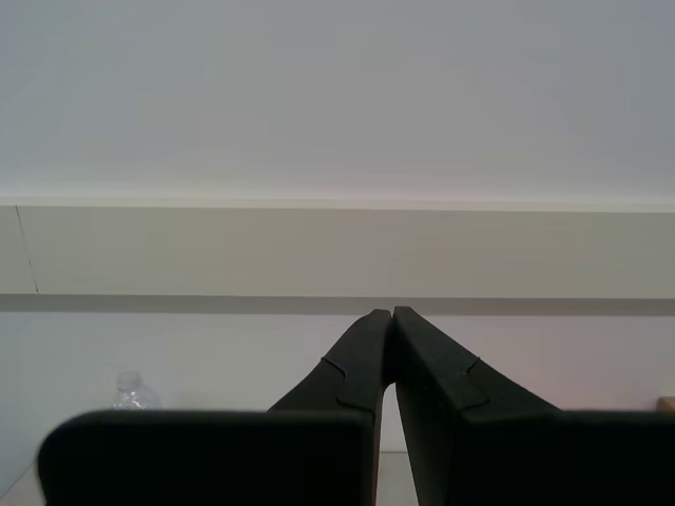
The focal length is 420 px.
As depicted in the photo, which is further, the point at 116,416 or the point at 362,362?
the point at 362,362

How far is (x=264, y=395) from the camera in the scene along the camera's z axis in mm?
513

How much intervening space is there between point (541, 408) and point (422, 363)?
21 millimetres

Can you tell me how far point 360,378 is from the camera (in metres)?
0.065

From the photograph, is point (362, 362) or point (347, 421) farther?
point (362, 362)

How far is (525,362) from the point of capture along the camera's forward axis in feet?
1.599

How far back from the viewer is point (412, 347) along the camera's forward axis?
3.13 inches

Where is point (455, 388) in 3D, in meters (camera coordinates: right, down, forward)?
(0.017, 0.020, 0.063)

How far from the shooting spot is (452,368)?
70mm

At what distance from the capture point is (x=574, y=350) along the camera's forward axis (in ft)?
1.584

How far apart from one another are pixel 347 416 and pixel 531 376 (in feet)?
1.730

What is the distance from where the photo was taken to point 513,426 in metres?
0.044

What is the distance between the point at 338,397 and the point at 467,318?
43.6 centimetres

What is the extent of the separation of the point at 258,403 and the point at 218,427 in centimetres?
52.3

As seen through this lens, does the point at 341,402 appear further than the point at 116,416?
Yes

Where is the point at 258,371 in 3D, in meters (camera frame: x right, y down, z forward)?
(-0.108, 0.143, 0.514)

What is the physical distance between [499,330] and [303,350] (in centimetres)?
23.0

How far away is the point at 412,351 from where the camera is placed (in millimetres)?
79

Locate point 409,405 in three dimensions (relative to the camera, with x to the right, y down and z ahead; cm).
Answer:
(1.3, 3.0, 8.3)

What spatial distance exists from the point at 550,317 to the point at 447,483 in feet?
1.516

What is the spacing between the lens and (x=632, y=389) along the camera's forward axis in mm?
501
